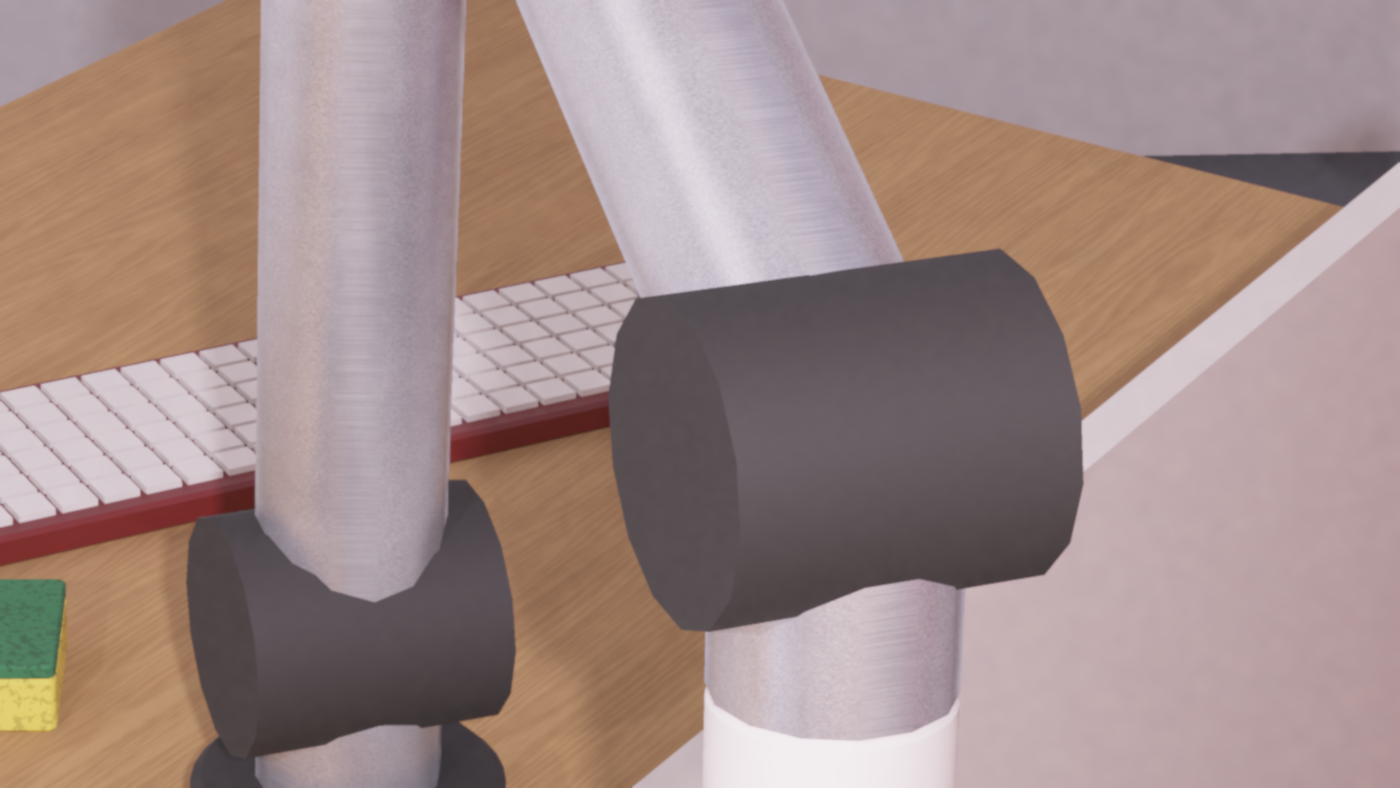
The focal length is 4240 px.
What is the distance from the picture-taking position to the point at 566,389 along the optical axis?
1.869 metres

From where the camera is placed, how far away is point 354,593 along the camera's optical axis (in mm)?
1465

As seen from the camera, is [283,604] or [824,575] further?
[283,604]

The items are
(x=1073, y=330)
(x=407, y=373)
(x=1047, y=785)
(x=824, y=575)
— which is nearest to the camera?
(x=824, y=575)

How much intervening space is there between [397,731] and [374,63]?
260mm

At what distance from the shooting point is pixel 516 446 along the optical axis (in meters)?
1.849

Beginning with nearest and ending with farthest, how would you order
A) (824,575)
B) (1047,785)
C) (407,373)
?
(824,575) → (407,373) → (1047,785)

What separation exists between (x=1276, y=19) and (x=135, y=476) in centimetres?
299.8

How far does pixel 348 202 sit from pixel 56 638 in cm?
31.0

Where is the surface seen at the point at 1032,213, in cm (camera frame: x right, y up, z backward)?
(16.6, 9.0, -211.0)

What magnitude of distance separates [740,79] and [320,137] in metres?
0.305

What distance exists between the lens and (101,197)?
2082 mm

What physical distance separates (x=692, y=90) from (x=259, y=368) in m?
0.381

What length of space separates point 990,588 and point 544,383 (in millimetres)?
364

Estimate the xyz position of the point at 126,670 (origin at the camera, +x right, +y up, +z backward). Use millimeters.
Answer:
(-225, -109, -1664)

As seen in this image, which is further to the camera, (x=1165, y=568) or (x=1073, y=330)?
(x=1073, y=330)

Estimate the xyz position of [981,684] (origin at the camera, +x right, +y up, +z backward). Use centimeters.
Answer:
(10.5, -10.8, -158.1)

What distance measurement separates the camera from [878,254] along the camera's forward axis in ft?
3.571

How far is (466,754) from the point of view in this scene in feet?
5.079

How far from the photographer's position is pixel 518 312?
6.363 ft

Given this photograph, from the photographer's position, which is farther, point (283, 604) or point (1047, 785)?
point (1047, 785)

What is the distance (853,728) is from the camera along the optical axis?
1.079m

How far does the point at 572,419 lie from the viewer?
1860 mm
